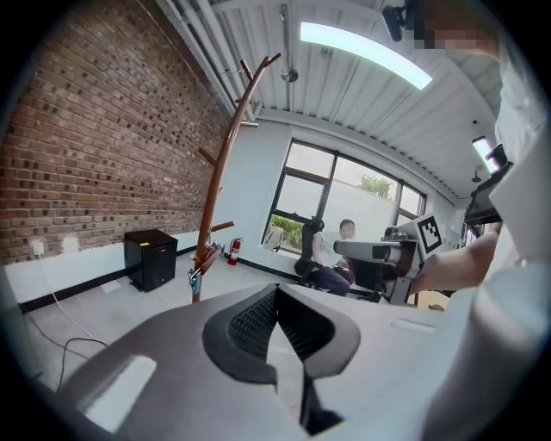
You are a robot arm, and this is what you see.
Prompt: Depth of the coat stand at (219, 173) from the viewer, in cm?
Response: Approximately 38.1 centimetres.

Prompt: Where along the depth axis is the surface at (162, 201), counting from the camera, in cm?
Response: Looks like 123.7 centimetres.

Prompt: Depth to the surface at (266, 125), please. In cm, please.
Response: Close to 209.1 centimetres.

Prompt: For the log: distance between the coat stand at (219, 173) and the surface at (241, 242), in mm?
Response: That's roughly 1946 millimetres.

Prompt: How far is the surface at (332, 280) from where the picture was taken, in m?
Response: I'd estimate 1.234 metres.

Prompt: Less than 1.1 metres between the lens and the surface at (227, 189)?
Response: nope

